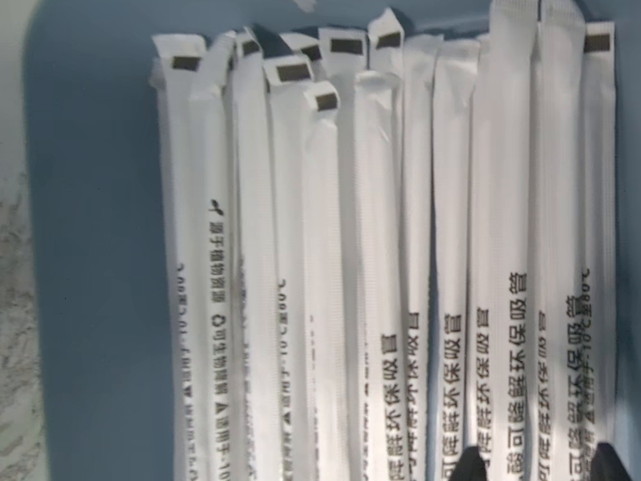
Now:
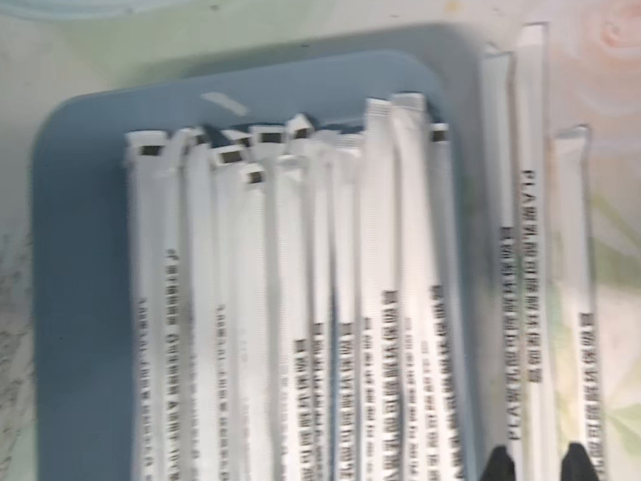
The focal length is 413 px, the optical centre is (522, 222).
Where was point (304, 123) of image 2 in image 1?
[393, 25]
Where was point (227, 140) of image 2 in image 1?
[287, 48]
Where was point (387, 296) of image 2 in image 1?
[515, 281]
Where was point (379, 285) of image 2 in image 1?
[501, 265]
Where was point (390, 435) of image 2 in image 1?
[515, 477]
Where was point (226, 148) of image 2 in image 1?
[285, 60]
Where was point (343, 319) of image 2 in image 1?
[448, 310]
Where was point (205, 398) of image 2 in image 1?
[262, 403]
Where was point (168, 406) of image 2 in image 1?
[215, 409]
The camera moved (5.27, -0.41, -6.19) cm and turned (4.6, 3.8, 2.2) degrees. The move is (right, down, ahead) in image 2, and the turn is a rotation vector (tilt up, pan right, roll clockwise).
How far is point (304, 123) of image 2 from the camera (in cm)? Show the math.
Same point in image 1: (393, 25)
Lens distortion: small, but non-square pixels can throw off triangulation
Depth ≈ 20.4 cm
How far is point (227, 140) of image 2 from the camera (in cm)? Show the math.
Same point in image 1: (287, 48)
Lens distortion: small, but non-square pixels can throw off triangulation
Depth ≈ 20.9 cm
